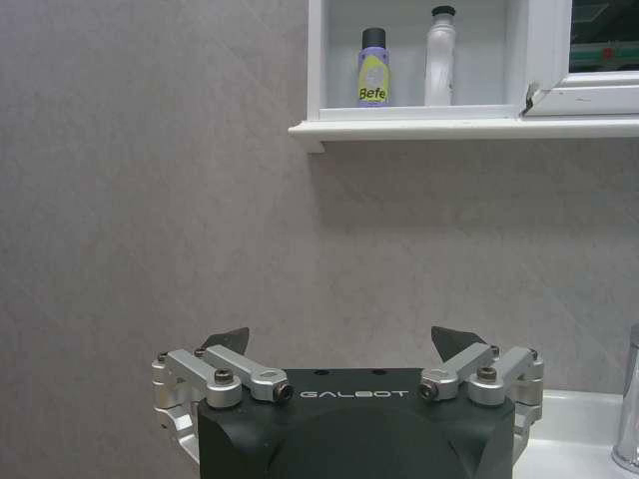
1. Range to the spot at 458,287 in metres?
0.611 metres
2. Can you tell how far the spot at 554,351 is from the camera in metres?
0.595 metres
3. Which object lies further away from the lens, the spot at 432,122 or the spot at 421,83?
the spot at 421,83
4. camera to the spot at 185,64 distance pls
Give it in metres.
0.656 metres
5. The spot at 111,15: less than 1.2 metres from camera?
yes
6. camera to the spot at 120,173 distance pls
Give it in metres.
0.682 metres
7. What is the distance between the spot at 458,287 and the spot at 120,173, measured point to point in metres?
0.601 metres
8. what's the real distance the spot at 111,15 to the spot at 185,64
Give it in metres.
0.161 metres
